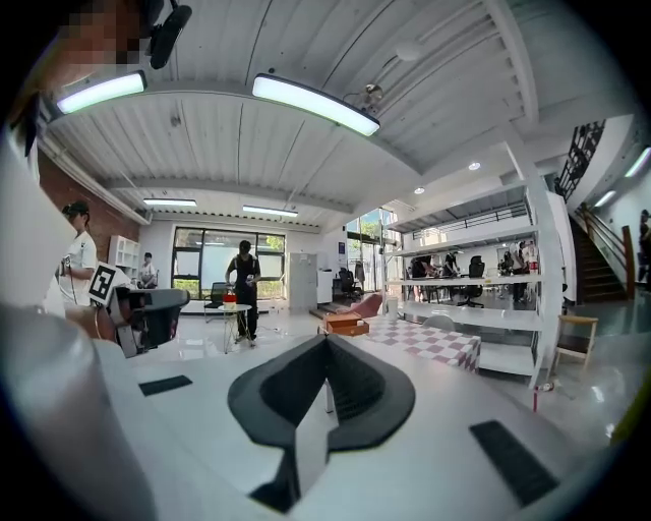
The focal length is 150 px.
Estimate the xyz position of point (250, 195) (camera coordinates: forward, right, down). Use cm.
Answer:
(277.0, -154.2, -127.6)

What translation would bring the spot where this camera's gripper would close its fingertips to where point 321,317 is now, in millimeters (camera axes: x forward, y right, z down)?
(3819, -140, 1509)

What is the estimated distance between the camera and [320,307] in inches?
186.22

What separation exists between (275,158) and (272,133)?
0.491 metres

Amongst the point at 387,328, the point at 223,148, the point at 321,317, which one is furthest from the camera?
the point at 321,317

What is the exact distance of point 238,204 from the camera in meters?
3.523

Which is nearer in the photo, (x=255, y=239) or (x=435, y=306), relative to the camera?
(x=435, y=306)

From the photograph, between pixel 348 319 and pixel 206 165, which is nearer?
pixel 348 319

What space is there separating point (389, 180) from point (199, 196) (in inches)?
167.87

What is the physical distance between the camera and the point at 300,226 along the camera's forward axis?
17.187 feet

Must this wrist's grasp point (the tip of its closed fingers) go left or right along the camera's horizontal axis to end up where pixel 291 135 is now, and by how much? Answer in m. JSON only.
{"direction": "left", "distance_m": 0.472}

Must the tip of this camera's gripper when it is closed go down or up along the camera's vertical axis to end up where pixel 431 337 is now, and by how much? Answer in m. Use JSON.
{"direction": "down", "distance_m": 0.390}

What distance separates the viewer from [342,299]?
5.372 m

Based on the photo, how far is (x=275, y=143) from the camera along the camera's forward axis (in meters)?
1.809

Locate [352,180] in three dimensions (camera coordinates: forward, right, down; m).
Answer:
(2.773, 0.486, -1.532)

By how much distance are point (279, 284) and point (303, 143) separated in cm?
431.2

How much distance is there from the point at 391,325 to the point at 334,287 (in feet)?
14.215

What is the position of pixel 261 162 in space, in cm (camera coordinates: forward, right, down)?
(214.8, -106.8, -158.3)

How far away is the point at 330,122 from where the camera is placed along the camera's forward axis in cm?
133.1

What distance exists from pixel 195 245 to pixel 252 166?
11.555 feet

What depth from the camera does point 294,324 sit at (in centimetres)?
355.5

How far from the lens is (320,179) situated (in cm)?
274.8

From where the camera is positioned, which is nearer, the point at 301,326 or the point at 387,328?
the point at 387,328

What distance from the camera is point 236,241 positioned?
4.531 meters

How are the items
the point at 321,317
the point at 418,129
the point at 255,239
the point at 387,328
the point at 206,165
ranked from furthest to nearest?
the point at 255,239, the point at 321,317, the point at 206,165, the point at 418,129, the point at 387,328

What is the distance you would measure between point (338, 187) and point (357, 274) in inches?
155.25

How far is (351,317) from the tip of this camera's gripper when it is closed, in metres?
1.007
